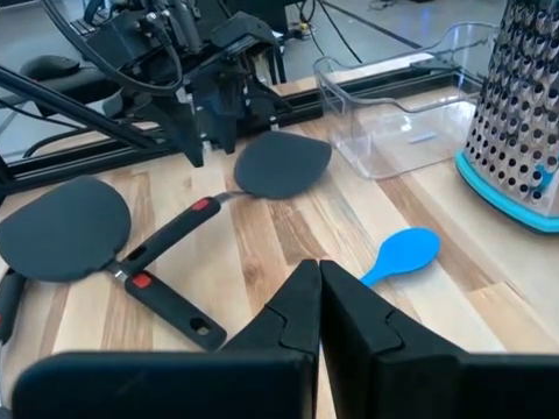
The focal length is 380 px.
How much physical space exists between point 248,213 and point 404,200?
17.6 cm

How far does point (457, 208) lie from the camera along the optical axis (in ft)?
1.290

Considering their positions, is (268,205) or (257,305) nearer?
(257,305)

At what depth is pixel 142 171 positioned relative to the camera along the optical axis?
55.6cm

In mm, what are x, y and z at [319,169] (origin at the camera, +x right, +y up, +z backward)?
(49, 49, -460)

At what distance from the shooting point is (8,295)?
0.361 m

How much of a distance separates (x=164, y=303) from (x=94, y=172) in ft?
1.096

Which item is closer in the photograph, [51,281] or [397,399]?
[397,399]

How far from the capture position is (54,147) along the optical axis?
0.648 m

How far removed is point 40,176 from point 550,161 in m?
0.631

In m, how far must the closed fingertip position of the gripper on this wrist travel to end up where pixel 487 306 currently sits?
0.252

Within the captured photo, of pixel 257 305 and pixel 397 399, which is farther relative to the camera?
pixel 257 305

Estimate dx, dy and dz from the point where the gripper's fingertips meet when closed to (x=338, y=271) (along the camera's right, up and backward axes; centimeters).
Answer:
(0.2, 0.4, 1.7)

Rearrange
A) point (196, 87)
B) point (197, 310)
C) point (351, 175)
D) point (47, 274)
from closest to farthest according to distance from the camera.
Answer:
1. point (197, 310)
2. point (196, 87)
3. point (47, 274)
4. point (351, 175)

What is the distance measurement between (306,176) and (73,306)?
284 mm

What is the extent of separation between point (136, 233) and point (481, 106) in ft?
1.305

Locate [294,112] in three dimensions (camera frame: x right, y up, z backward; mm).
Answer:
(23, 152, -594)

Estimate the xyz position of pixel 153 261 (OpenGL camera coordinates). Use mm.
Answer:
(-121, -50, -364)

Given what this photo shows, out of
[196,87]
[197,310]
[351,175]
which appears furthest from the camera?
[351,175]

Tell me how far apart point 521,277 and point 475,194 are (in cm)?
11.6

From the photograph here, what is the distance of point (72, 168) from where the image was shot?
0.567 metres

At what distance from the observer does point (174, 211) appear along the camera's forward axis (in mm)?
467

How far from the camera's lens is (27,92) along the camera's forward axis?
491 millimetres

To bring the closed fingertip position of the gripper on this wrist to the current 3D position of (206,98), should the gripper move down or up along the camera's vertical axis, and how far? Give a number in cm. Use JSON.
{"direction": "up", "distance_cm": 12.4}

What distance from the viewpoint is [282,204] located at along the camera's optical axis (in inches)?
17.51

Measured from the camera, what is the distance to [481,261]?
335mm

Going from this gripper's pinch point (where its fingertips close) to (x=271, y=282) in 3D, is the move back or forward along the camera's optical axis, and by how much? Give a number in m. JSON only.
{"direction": "forward", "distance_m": 0.245}
